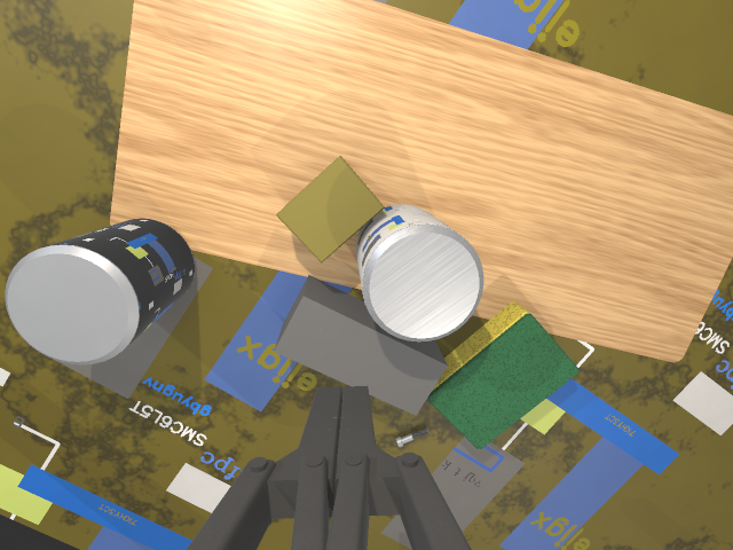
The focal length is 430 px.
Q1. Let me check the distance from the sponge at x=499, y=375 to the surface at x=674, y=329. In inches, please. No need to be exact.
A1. 7 inches

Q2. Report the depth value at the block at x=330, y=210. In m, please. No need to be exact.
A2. 0.29 meters

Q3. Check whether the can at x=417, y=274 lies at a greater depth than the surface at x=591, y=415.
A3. nope

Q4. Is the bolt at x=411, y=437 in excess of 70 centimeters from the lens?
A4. nope

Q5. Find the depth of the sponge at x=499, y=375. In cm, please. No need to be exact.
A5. 36 centimeters

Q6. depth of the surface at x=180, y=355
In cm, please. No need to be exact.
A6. 38 centimeters

